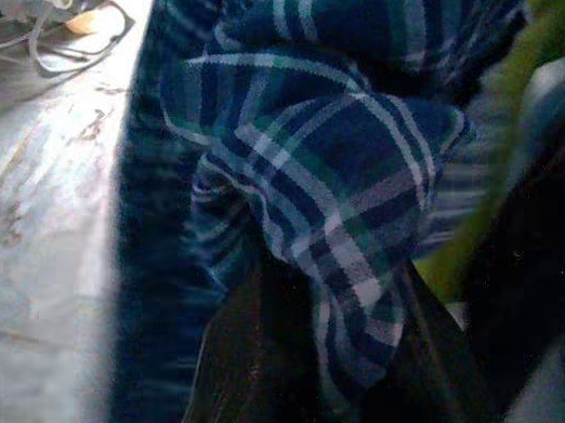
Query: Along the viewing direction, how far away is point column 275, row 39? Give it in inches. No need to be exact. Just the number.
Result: 3
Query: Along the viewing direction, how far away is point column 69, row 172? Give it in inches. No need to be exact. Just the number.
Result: 48
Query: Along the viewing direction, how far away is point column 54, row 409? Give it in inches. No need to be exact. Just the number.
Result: 31
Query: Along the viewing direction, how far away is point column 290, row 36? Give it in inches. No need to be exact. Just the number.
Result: 3
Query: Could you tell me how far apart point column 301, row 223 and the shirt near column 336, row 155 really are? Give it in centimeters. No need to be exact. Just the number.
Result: 1
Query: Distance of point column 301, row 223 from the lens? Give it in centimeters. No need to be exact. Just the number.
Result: 6
